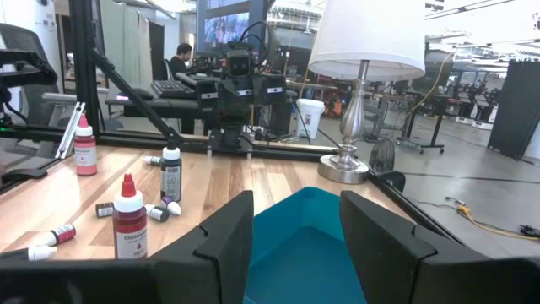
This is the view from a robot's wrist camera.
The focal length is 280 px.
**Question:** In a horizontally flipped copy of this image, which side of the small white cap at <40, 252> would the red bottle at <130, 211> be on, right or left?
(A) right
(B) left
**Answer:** (B)

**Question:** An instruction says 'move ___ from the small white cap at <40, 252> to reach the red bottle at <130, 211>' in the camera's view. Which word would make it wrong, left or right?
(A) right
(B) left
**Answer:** (B)

